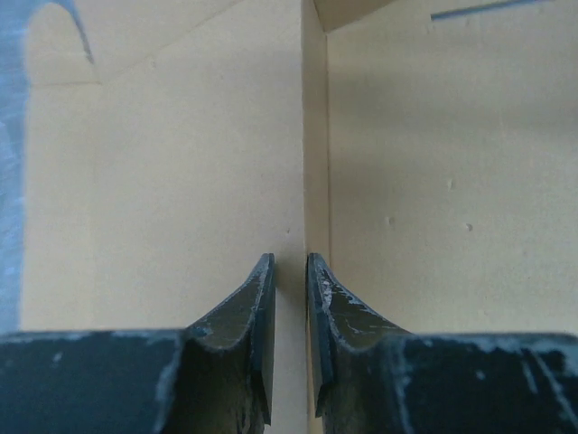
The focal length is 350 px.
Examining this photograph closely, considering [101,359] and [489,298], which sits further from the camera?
[489,298]

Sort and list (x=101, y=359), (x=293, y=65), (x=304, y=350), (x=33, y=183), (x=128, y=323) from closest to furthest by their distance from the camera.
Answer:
(x=101, y=359), (x=304, y=350), (x=293, y=65), (x=128, y=323), (x=33, y=183)

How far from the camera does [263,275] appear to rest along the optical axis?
0.116 meters

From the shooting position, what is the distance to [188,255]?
0.657 feet

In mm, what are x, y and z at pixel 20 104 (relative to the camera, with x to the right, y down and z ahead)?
(-221, -90, 280)

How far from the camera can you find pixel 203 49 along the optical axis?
0.210m

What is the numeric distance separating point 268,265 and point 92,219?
0.568 ft

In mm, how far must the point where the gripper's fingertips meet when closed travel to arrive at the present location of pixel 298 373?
49

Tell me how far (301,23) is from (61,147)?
0.672ft

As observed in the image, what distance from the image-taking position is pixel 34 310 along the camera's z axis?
259 millimetres

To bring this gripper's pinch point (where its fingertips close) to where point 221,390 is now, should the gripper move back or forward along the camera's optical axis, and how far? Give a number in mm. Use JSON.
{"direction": "back", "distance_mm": 98}

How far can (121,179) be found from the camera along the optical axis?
231 millimetres

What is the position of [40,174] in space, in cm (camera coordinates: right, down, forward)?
(-19.8, -3.3, 27.1)

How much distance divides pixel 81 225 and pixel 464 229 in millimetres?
250

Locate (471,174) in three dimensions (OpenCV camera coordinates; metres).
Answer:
(0.092, -0.021, 0.181)

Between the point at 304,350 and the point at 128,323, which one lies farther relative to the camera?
the point at 128,323

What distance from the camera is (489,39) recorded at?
0.607ft

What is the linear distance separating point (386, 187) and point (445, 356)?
0.166m

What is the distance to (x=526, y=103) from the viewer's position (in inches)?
7.00

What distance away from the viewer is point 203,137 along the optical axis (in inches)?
7.99

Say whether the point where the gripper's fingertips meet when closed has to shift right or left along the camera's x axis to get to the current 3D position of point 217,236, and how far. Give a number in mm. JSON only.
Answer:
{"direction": "left", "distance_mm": 40}

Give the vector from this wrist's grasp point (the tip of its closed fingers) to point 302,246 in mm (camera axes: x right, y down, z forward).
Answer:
(6, -5, 22)

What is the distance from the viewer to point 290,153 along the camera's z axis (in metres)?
0.181

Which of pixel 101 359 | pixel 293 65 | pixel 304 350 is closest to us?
pixel 101 359

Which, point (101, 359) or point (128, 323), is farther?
point (128, 323)

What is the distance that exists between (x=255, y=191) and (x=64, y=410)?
15.7 centimetres

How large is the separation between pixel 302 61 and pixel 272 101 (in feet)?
0.087
